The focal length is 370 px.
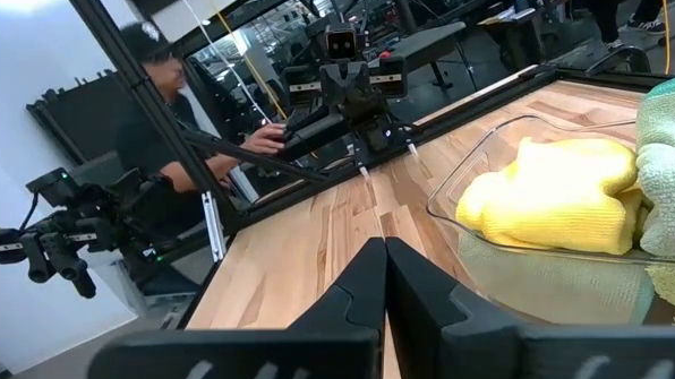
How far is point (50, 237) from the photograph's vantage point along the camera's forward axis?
0.640 metres

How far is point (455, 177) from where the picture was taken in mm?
541

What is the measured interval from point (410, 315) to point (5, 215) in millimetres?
3418

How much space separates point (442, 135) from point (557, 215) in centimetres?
53.7

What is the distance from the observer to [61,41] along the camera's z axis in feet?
9.054

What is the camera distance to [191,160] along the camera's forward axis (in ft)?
2.458

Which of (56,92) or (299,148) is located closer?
(299,148)

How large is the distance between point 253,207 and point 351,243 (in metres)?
0.382

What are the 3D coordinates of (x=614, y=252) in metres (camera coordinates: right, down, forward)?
(0.160, 0.037, 0.204)

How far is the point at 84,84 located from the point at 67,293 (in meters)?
1.601

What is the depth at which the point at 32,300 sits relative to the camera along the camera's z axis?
9.507ft

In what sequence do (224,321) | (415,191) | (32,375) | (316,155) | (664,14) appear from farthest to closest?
(32,375) → (664,14) → (316,155) → (415,191) → (224,321)

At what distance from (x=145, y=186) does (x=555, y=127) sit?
88.0cm

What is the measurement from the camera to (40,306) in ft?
9.577

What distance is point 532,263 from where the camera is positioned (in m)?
0.238

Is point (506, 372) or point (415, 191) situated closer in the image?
point (506, 372)

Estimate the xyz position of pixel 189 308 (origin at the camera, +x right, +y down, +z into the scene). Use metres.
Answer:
(-0.231, 0.186, 0.582)

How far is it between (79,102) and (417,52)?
2698 millimetres

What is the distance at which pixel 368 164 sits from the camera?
74.5 centimetres

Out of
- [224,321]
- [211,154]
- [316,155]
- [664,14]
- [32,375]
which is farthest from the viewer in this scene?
[32,375]

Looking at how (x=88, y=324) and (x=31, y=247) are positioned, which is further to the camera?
(x=88, y=324)

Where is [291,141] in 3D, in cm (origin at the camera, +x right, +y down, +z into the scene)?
(-13.6, -14.3, 111.3)

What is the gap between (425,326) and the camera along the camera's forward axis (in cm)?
6.4
